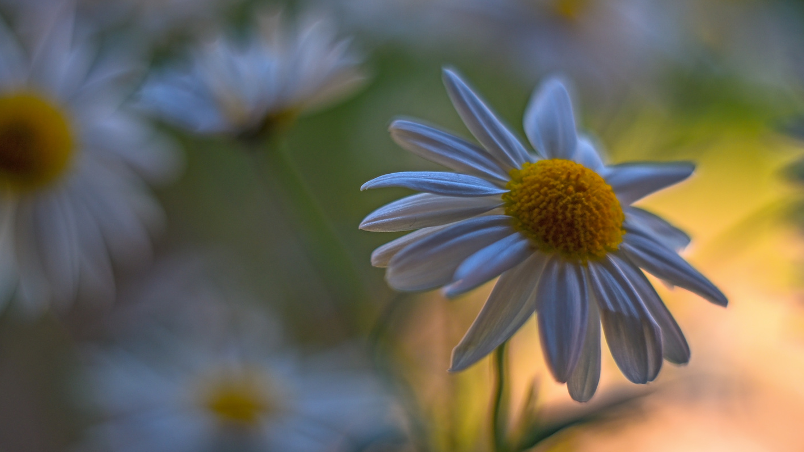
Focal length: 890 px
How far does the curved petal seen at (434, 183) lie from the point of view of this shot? About 10.1 centimeters.
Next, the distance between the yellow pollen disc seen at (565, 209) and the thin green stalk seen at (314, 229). About 8.1 centimeters.
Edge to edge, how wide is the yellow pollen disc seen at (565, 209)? About 1.5 centimeters.
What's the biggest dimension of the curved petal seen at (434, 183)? About 1.6 centimeters.
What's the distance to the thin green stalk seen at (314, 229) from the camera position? About 17.9 centimeters.
